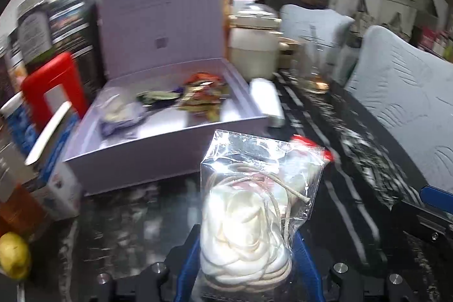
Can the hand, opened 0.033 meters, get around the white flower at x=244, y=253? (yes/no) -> no
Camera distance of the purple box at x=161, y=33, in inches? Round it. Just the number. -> 10
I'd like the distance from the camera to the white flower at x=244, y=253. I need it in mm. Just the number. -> 91
